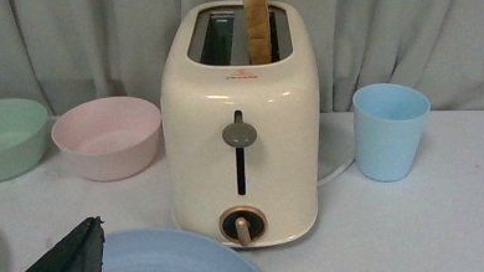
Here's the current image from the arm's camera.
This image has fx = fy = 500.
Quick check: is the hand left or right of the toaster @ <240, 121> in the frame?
right

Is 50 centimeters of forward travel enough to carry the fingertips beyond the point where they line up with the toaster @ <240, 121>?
Yes.

